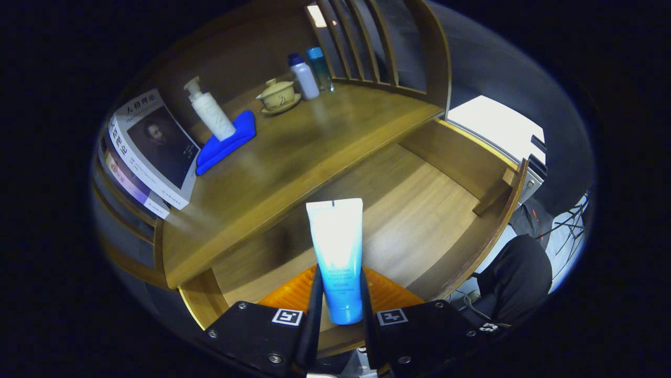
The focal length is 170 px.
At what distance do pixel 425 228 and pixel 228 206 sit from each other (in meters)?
0.267

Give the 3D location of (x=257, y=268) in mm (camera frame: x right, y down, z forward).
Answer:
(-135, 135, 235)

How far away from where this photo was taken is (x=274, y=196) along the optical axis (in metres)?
0.162

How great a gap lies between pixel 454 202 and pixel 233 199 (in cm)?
32.3

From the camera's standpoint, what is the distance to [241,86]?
0.272m

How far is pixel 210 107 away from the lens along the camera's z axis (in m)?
0.198

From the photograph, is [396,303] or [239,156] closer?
[396,303]

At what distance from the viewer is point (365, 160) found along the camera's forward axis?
166 mm

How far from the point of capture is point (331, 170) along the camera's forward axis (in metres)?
0.164

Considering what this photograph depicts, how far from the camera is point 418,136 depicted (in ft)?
0.859

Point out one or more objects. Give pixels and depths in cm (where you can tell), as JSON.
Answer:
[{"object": "orange ridged mat", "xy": [293, 294], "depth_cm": 8.9}, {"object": "white pump bottle", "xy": [209, 111], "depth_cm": 20.2}, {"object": "blue cloth", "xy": [227, 142], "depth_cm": 23.7}, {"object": "pulled-open drawer", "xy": [419, 210], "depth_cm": 24.6}, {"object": "clear blue bottle", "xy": [320, 68]}, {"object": "white-and-blue tube", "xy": [337, 252], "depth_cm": 11.8}]

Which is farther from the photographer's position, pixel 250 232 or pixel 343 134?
pixel 343 134

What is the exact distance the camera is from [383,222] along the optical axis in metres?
0.248

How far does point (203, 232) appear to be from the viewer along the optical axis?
0.157 meters

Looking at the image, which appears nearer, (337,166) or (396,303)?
(396,303)

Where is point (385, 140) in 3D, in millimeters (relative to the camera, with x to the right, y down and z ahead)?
(49, -68, 172)

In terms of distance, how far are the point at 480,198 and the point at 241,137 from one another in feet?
1.389

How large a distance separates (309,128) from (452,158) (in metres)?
0.226
